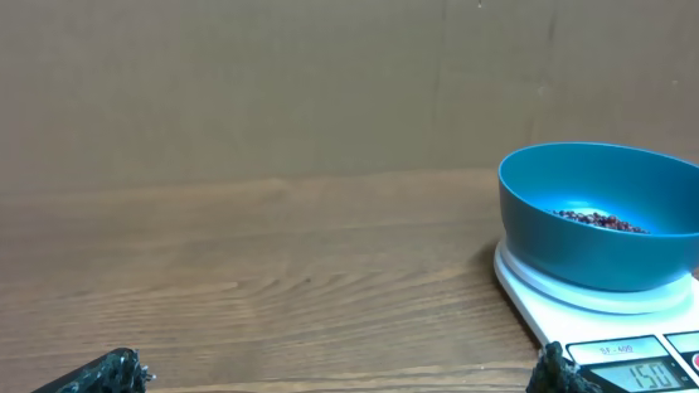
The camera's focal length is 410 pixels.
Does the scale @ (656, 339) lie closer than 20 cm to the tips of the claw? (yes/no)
No.
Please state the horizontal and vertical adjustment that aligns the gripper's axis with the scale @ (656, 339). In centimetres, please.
Right 22.3 cm and down 12.5 cm.
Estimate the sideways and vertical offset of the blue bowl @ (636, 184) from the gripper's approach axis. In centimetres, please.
Right 27.1 cm and down 5.7 cm.
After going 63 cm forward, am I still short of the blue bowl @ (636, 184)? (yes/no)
No.
